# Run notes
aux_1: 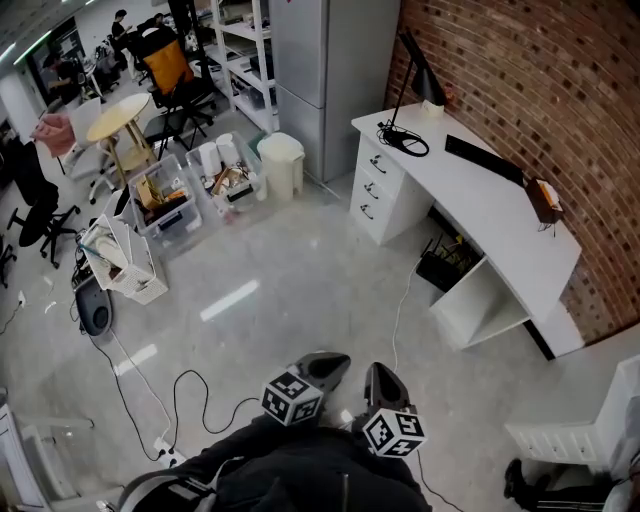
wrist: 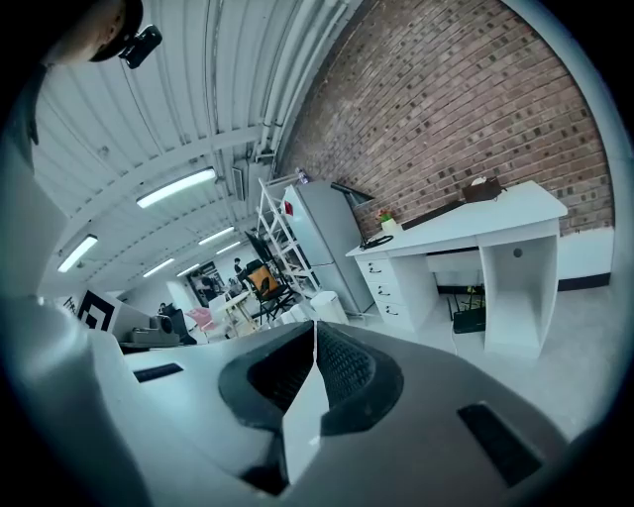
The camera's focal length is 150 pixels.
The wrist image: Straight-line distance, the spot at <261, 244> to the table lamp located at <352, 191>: 2.5 m.
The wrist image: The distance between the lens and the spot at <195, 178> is 1.6 m.
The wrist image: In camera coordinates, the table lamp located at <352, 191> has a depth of 0.9 m.
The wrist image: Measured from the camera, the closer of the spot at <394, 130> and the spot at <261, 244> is the spot at <394, 130>.
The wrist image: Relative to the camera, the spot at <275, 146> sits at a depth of 1.8 m.
